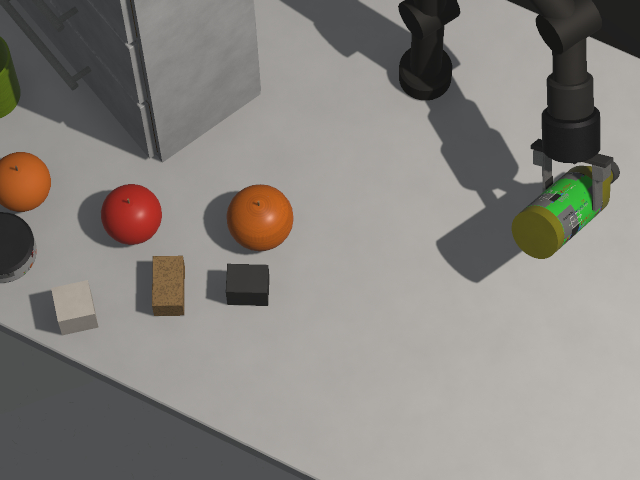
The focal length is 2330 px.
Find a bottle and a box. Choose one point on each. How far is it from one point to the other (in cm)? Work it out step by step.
Bottle: pixel (559, 212), depth: about 271.9 cm
Box: pixel (168, 286), depth: about 285.8 cm
Difference across the image: about 47.5 cm
Depth difference = 285.8 - 271.9 = 13.9 cm
Straight-line distance = sqrt(difference across the image^2 + depth difference^2) = sqrt(47.5^2 + 13.9^2) = 49.5 cm
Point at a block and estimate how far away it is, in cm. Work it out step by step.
Pixel: (74, 307)
Edges: (69, 284), (79, 331)
Span in pixels = sqrt((79 - 69)^2 + (331 - 284)^2) = 48 px
Actual span: about 6.1 cm
Distance = focal length * actual span / span in pixels = 2330 * 6.1 / 48 = 296.1 cm
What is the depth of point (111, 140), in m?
2.978
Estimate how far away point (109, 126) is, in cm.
298.6
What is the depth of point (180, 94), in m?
2.845
